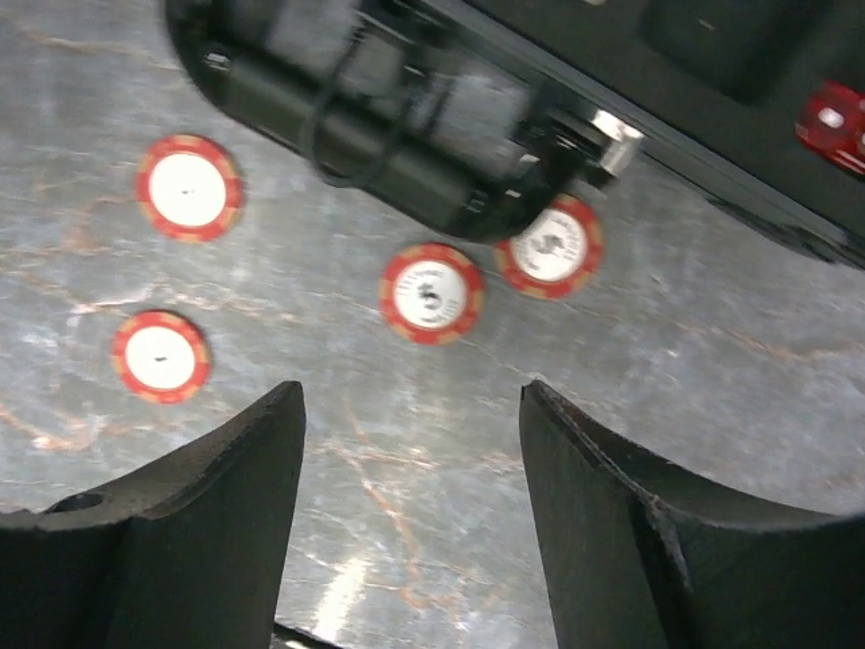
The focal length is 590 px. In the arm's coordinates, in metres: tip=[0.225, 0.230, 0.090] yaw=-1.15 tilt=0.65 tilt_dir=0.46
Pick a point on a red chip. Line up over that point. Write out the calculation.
Red chip: pixel (430, 283)
Spot straight below the gripper: (420, 320)
Gap right in the image ≈ 0.004 m
Gap up in the image ≈ 0.015 m
Image right, in the arm's axes = (cos(yaw), sin(yaw)) = (cos(-1.15), sin(-1.15)) = (0.408, -0.913)
Image up, in the arm's axes = (-sin(yaw), cos(yaw)) = (0.913, 0.408)
Move = gap right × image right + gap up × image up = 0.004 × (0.408, -0.913) + 0.015 × (0.913, 0.408) = (0.015, 0.002) m
Target = tip + move = (0.225, 0.230) + (0.015, 0.002) = (0.240, 0.232) m
Distance to move = √(0.015² + 0.002²) = 0.015 m
Already lined up (within 0.02 m)? 0.015 < 0.02, so yes
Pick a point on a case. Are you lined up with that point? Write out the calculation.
Case: pixel (680, 80)
Spot straight below the gripper: (420, 320)
Gap right in the image ≈ 0.071 m
Gap up in the image ≈ 0.079 m
Image right, in the arm's axes = (cos(yaw), sin(yaw)) = (cos(-1.15), sin(-1.15)) = (0.408, -0.913)
Image up, in the arm's axes = (-sin(yaw), cos(yaw)) = (0.913, 0.408)
Move = gap right × image right + gap up × image up = 0.071 × (0.408, -0.913) + 0.079 × (0.913, 0.408) = (0.101, -0.033) m
Target = tip + move = (0.225, 0.230) + (0.101, -0.033) = (0.326, 0.197) m
Distance to move = √(0.101² + (-0.033)²) = 0.106 m
Lined up (within 0.02 m)? 0.106 ≥ 0.02, so no
